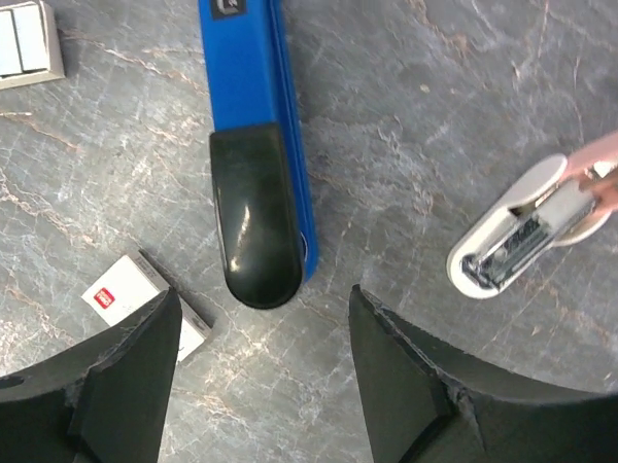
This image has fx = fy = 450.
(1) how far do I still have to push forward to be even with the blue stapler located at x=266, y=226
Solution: 1.8 cm
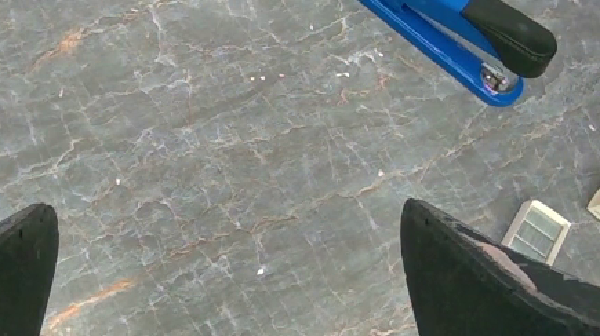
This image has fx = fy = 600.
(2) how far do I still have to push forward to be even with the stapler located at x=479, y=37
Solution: 22.3 cm
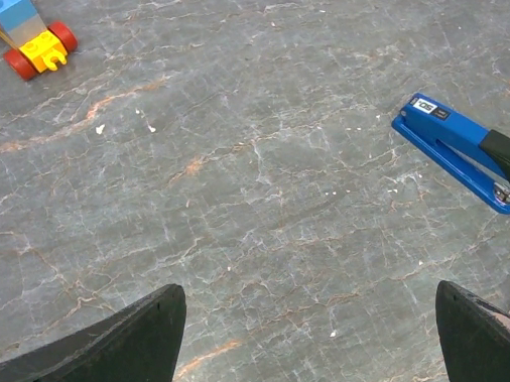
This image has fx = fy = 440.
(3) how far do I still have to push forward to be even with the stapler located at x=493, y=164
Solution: 22.3 cm
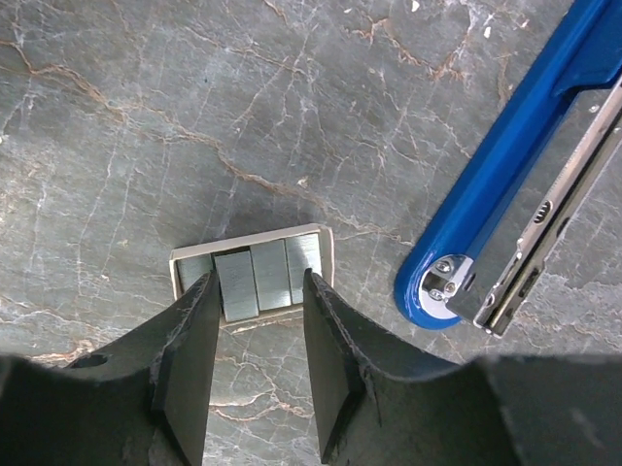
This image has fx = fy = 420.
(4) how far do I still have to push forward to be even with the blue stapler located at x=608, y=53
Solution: 5.7 cm
